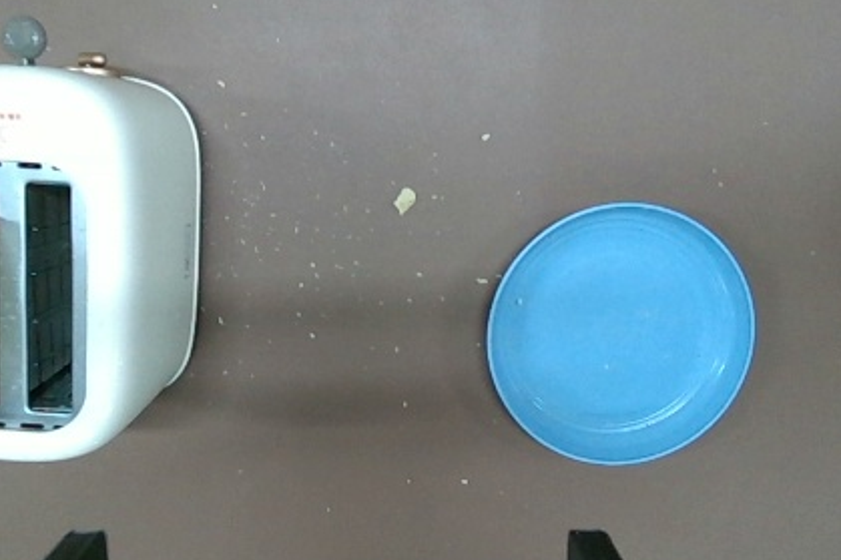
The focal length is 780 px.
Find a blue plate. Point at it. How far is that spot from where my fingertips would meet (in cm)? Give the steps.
Where the fingertips would meet: pixel (341, 547), depth ≈ 16.4 cm
Blue plate: pixel (621, 314), depth ≈ 58.5 cm
Forward = object depth − fingertip depth = 58.5 − 16.4 = 42.1 cm
Right of the fingertips ≈ 18.4 cm
Down from the fingertips ≈ -1.7 cm
Straight-line distance = √(forward² + right² + down²) = √(42.1² + 18.4² + (-1.7)²) = 46.0 cm
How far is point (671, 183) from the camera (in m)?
0.576
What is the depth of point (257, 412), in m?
0.600
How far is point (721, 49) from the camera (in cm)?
56.2
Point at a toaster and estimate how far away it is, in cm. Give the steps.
Location: (87, 149)
Opposite edges: (48, 67), (48, 460)
Size in pixels = 460 − 67 = 393 px
True size ≈ 21.6 cm
Distance = focal length × true size ÷ size in pixels = 780 × 21.6 ÷ 393 = 42.9 cm
